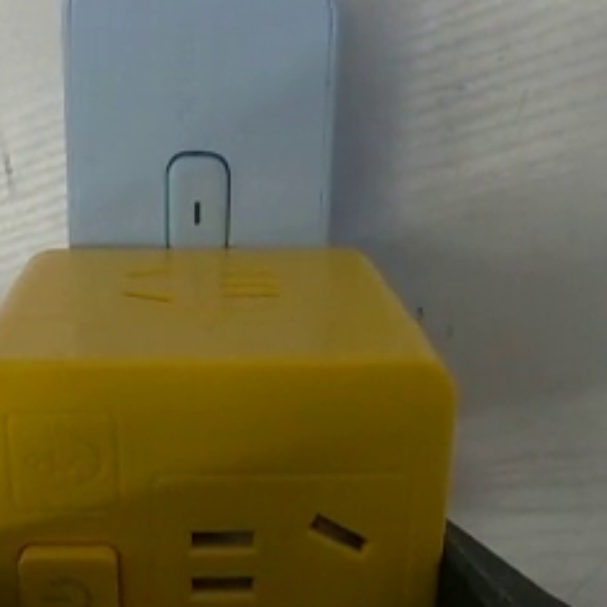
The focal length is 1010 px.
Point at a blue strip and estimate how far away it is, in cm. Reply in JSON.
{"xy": [198, 70], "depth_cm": 16.1}
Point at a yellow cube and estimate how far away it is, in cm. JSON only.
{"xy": [198, 428], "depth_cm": 11.6}
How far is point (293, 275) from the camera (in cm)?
15.1
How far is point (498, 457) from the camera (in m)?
0.20
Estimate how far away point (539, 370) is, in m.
0.19
